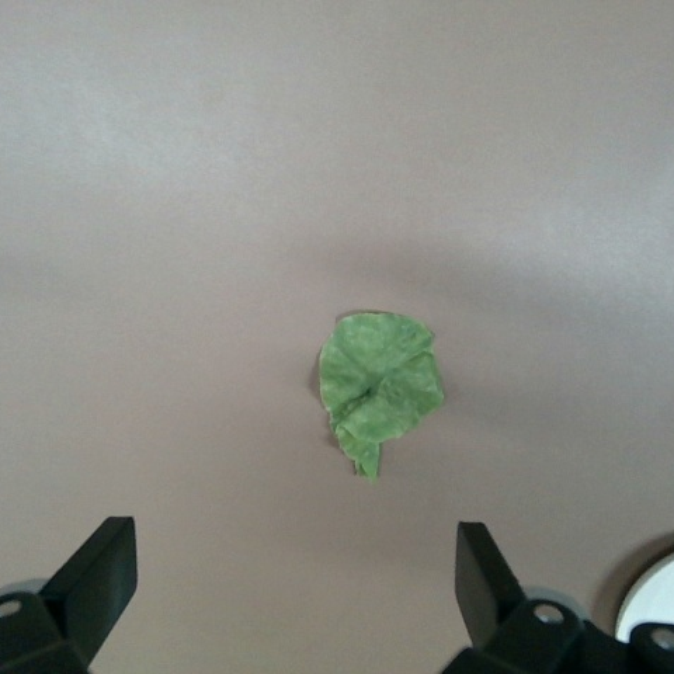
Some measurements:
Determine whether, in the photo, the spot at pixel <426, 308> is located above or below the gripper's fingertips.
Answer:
The spot at pixel <426, 308> appears above the gripper's fingertips in the photo.
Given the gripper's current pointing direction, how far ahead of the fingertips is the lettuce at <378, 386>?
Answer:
I'd say 0.303 meters.
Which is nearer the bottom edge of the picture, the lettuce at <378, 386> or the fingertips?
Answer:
The fingertips are nearer the bottom of the picture than the lettuce at <378, 386>.
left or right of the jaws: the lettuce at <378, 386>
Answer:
It's right for the lettuce at <378, 386>.
